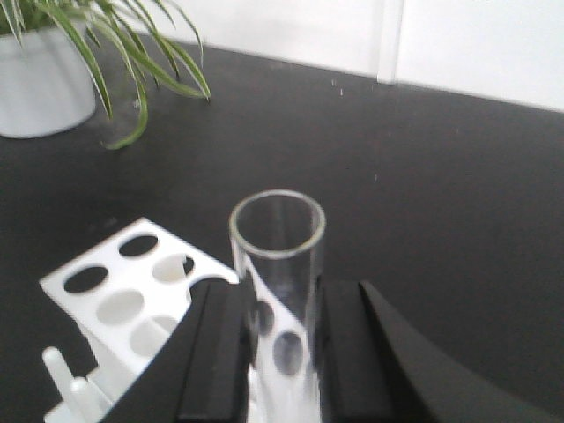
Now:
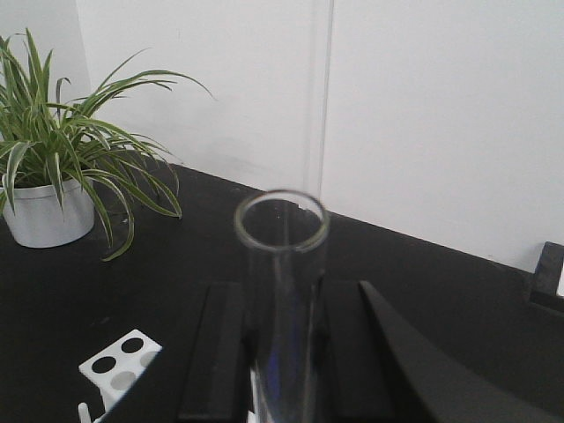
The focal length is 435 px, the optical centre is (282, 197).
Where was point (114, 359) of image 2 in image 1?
[106, 271]
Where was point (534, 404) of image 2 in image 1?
out of view
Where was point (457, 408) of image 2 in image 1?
on the gripper
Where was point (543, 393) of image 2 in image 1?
out of view
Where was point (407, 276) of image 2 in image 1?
[548, 154]
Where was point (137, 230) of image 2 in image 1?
[151, 112]
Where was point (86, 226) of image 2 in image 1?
[84, 110]
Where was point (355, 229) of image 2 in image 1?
[452, 101]
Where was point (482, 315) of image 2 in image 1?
out of view
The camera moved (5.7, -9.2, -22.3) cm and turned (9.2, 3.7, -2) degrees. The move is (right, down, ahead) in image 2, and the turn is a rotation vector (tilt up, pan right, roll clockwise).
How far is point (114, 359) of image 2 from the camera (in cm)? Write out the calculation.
Match in image 1: (106, 271)
Lens distortion: small
Corrected for the turn = (106, 271) rotated by (-9.2, -3.7, 2) degrees = (60, 342)
Disparity in x = 60 - 114 = -54 px
Pixels from centre = 60 - 282 = -222 px
Depth = (focal length * move right - pixels from centre * move ahead) / disparity = (435 * 5.7 - (-222) * (-22.3)) / (-54) = (2479.5 - 4950.6) / (-54) = -2471.1 / (-54) = 45.8 cm
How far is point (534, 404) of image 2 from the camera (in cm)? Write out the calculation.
Match in image 1: out of view, so can't triangulate
Estimated depth: about 52.6 cm
